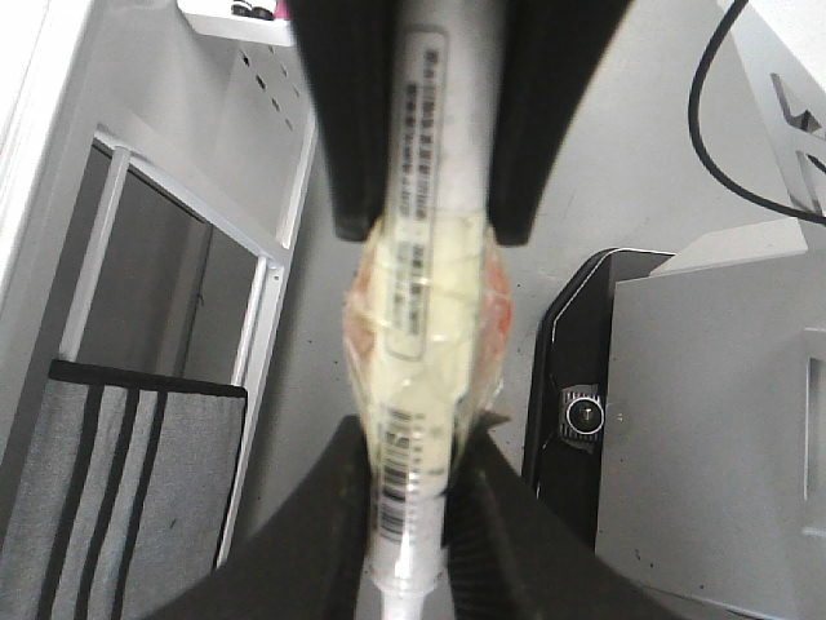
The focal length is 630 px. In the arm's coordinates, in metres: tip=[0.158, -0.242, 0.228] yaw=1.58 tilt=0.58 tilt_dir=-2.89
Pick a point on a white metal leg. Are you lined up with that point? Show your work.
White metal leg: pixel (110, 199)
Spot straight below the gripper: (411, 465)
Error right in the picture ~ -0.214 m
Error up in the picture ~ 0.131 m
Picture right, in the arm's axes = (cos(yaw), sin(yaw)) = (cos(1.58), sin(1.58)) = (-0.009, 1.000)
Picture up, in the arm's axes = (-sin(yaw), cos(yaw)) = (-1.000, -0.009)
Move = error right * picture right + error up * picture up = -0.214 * (-0.009, 1.000) + 0.131 * (-1.000, -0.009) = (-0.129, -0.215) m
Target = tip + move = (0.158, -0.242) + (-0.129, -0.215) = (0.029, -0.457) m
Distance to move = sqrt((-0.129)**2 + (-0.215)**2) = 0.251 m
Lined up (within 0.02 m)? 0.251 >= 0.02, so no
